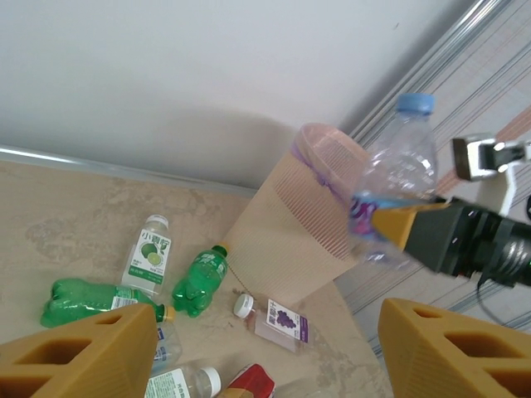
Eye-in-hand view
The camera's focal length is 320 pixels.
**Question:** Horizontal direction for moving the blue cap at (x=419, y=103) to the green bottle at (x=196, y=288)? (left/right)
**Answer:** Left.

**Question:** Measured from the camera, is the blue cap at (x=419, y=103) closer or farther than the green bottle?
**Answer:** Closer.

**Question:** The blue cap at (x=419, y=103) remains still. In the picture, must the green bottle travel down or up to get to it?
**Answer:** Up.

